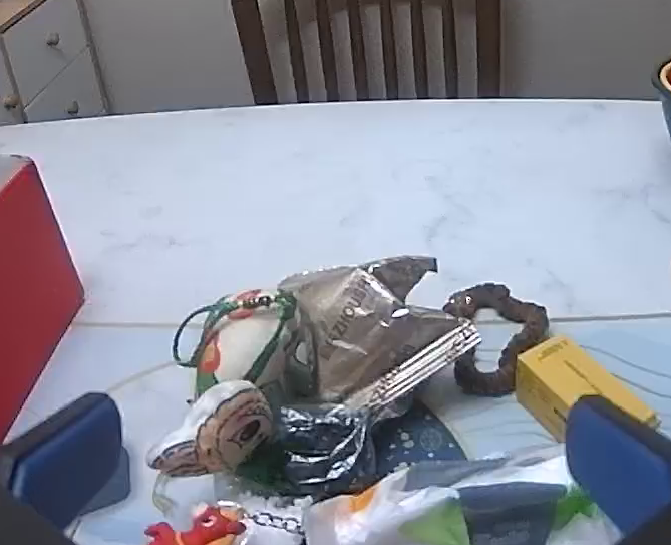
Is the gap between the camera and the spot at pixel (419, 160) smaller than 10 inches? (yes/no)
no

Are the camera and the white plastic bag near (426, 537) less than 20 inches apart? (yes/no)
yes

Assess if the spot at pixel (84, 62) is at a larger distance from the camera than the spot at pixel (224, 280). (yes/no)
yes

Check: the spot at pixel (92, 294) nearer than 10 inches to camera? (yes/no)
no

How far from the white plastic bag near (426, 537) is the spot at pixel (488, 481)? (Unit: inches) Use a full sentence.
The real-world distance between the spot at pixel (488, 481) and the white plastic bag near (426, 537) is approximately 1.2 inches.

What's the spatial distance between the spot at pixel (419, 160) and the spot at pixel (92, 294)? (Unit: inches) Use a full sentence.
The spot at pixel (419, 160) and the spot at pixel (92, 294) are 10.6 inches apart.

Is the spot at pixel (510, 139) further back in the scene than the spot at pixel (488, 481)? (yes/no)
yes

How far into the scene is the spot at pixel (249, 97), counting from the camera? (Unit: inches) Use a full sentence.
Looking through the camera, the spot at pixel (249, 97) is about 55.0 inches away.

